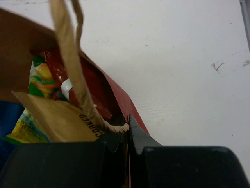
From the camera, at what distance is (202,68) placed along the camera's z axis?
416 mm

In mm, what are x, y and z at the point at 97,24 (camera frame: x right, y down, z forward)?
(-94, -221, 470)

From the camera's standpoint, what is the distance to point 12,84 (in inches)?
8.97

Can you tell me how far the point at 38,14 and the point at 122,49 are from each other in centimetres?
30.8

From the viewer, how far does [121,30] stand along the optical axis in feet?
1.506

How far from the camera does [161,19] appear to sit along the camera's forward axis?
460 millimetres

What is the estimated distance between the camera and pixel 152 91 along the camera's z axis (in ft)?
1.342

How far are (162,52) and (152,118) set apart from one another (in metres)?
0.187

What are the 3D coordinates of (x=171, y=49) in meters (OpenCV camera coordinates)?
(0.123, -0.132, 0.435)

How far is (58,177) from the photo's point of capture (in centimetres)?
3.0

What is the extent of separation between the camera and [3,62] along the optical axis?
0.654ft

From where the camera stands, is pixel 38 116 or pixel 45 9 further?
pixel 45 9

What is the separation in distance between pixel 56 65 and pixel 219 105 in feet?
1.261

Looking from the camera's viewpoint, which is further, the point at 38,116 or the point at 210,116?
the point at 210,116

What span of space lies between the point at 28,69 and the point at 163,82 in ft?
1.010

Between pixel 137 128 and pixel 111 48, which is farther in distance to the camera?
pixel 111 48

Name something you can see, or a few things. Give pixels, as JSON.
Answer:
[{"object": "loop handle", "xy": [70, 58]}]

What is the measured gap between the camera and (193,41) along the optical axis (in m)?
0.437
